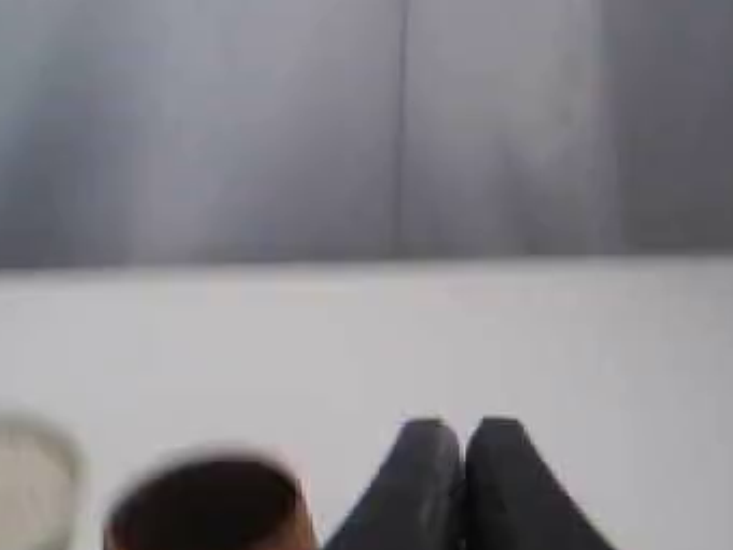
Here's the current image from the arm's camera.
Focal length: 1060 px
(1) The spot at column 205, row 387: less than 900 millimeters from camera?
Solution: yes
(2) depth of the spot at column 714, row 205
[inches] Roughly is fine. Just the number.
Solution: 34
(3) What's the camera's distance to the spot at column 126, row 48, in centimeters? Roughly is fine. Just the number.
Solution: 84
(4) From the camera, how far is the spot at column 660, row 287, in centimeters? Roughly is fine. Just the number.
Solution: 69
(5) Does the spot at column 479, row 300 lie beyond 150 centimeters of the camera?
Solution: no
